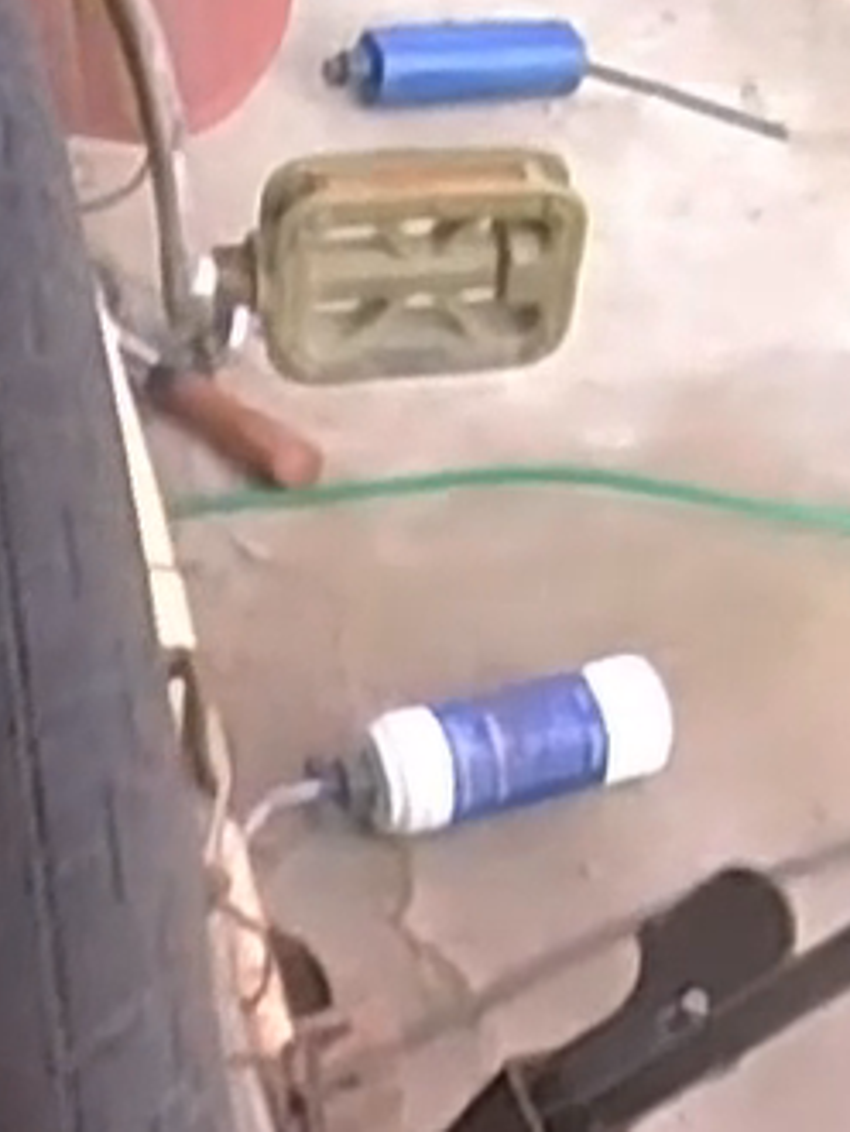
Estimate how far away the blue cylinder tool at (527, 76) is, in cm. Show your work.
Edges: (342, 88), (784, 123)
True span parallel to the image plane ≈ 35.6 cm
Span in pixels = √((784 − 342)² + (123 − 88)²) = 443 px
Focal length ≈ 2220 px
Distance from the camera = focal length × true span ÷ span in pixels = 2220 × 35.6 ÷ 443 = 178.4 cm
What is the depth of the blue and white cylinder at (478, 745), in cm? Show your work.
Edges: (335, 793), (672, 704)
True span parallel to the image plane ≈ 18.1 cm
Span in pixels = √((672 − 335)² + (793 − 704)²) = 349 px
Distance from the camera = focal length × true span ÷ span in pixels = 2220 × 18.1 ÷ 349 = 115.1 cm
